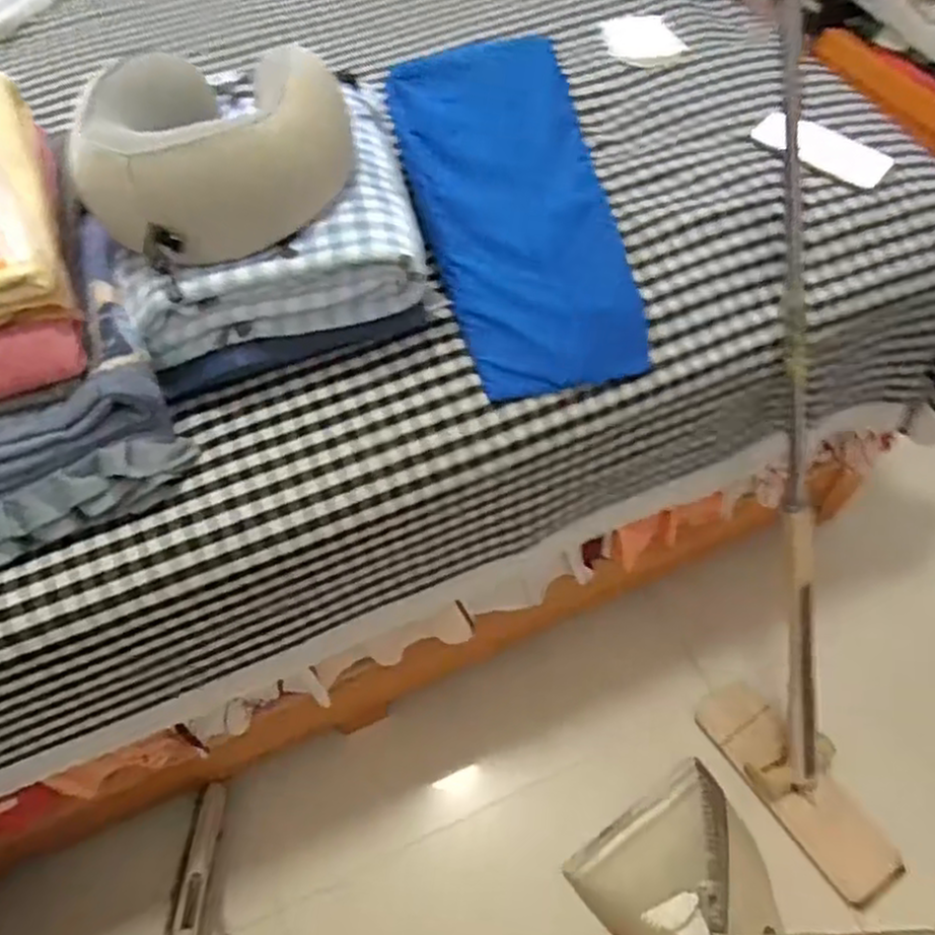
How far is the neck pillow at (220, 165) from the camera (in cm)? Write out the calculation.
Edge pixels: (66, 158), (356, 158)
True size ≈ 28.9 cm
Apparent size = 356 − 66 = 290 px
Focal length ≈ 760 px
Distance from the camera = focal length × true size / apparent size = 760 × 28.9 / 290 = 75.7 cm
